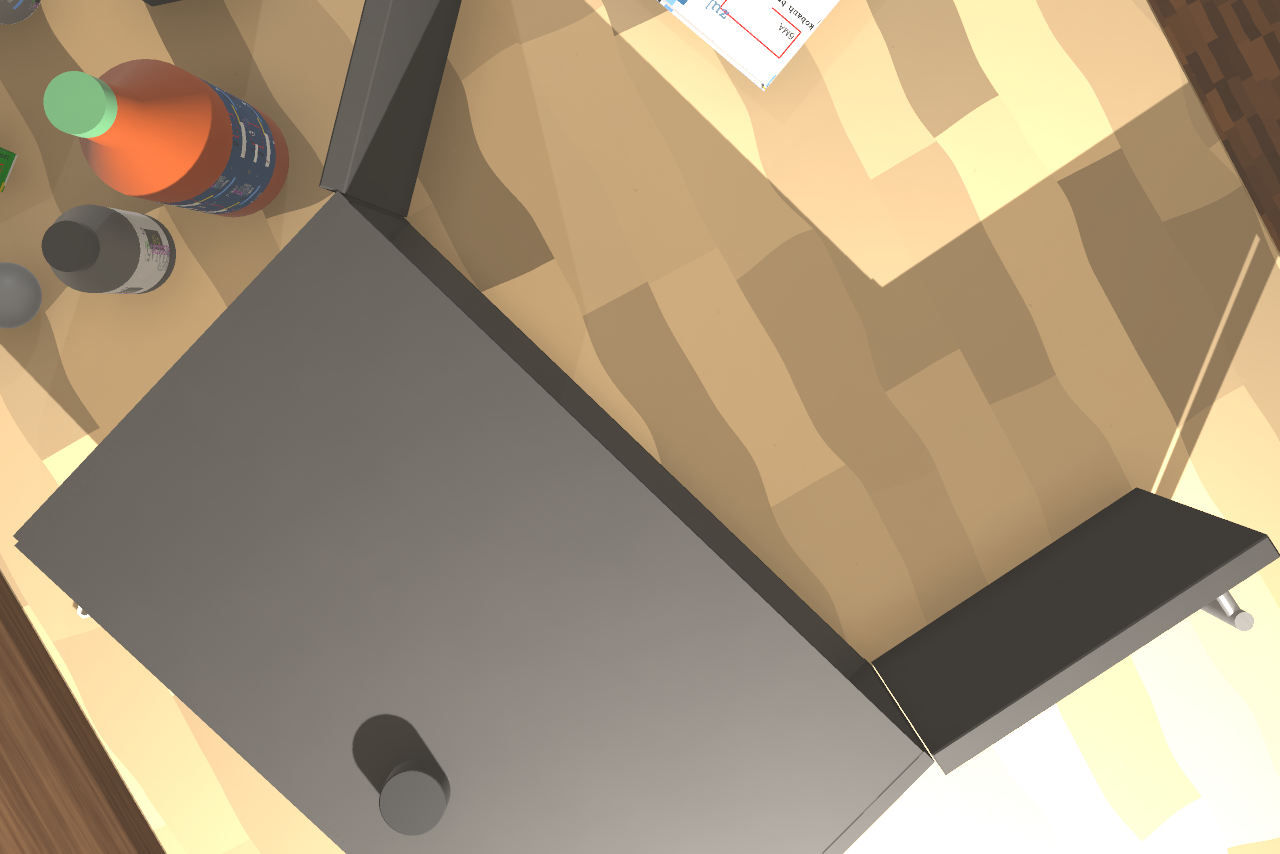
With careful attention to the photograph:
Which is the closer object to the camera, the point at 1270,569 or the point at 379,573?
the point at 379,573

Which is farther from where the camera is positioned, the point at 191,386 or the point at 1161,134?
the point at 1161,134

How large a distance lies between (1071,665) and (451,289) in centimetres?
46.6

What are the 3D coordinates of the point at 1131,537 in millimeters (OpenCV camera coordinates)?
(302, 68, 1001)

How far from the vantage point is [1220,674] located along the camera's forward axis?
110.4 cm

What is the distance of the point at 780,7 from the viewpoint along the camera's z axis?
1.05m

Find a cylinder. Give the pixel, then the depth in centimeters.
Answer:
[414,797], 85.2 centimeters

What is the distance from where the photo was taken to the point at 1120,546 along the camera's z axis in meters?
1.00

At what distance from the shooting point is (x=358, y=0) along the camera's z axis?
3.515 ft

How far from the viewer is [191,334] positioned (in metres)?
1.09

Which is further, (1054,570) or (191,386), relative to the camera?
(1054,570)

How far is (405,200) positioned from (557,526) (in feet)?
0.97

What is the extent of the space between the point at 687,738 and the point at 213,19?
0.57 meters

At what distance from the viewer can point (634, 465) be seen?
42.75 inches

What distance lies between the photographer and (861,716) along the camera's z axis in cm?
87.1

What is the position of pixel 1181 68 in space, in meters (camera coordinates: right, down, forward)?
(0.358, -0.237, 1.075)

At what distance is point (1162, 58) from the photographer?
1074mm

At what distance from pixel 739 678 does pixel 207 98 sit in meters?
0.43
